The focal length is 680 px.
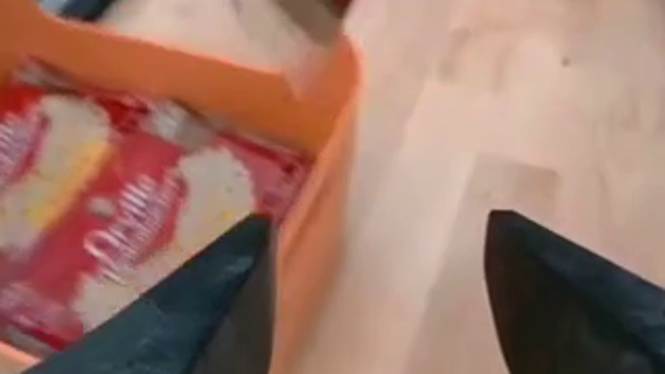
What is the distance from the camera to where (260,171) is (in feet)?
1.169

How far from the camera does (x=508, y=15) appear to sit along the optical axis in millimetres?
470

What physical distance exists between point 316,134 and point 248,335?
0.274 metres

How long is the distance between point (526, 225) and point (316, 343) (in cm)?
25.3

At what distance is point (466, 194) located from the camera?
385 millimetres

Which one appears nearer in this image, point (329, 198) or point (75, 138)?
point (329, 198)

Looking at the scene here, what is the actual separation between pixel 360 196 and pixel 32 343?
18.5cm

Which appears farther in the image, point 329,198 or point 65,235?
point 65,235

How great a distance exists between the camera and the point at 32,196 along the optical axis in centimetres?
35.9

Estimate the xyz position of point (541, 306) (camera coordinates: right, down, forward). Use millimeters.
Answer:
(26, 15, 87)

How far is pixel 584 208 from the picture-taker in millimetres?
373

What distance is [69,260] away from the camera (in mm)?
333

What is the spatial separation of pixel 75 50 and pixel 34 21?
3.1 cm

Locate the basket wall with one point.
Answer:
(316, 231)

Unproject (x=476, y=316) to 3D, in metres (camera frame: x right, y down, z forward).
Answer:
(0.072, 0.064, 0.342)

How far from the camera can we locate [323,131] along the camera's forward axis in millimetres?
351

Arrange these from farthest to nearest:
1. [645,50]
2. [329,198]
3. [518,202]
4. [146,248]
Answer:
[645,50], [518,202], [146,248], [329,198]

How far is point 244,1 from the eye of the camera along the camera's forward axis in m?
0.129
